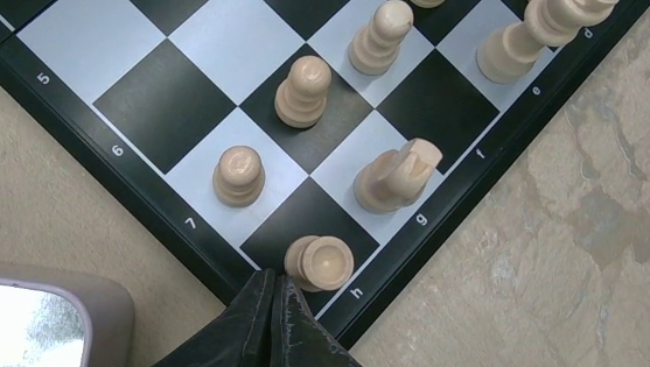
Comparing point column 479, row 318 and point column 233, row 252, the smaller distance from the camera belongs to point column 233, row 252.
Relative to the camera, point column 322, row 259 sits at a depth of 13 cm.
The estimated distance from point column 479, row 318 to point column 322, row 259 is 8 cm.
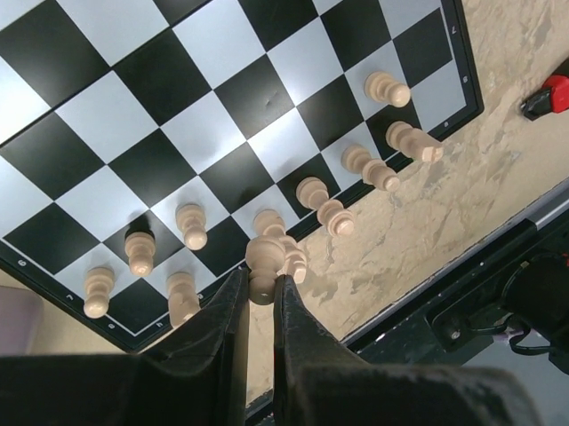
Comparing point column 517, row 46 and point column 380, row 187, the smaller distance from the camera belongs to point column 380, row 187.
Relative to the camera, point column 468, row 312 sits at a depth of 36 cm.
The estimated distance from point column 468, row 312 to point column 380, row 187 is 23 cm.
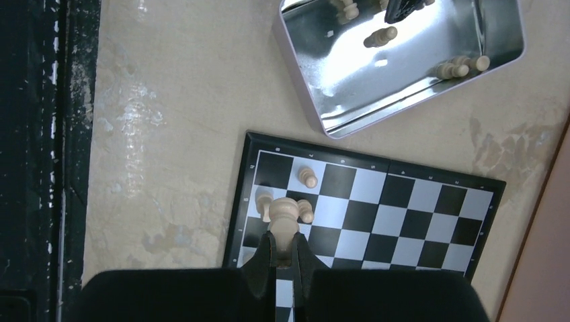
Relative to the camera, point column 136, row 144 sits at a depth of 26 cm.
The estimated distance from point column 296, row 78 to point column 288, row 174 is 9 cm.
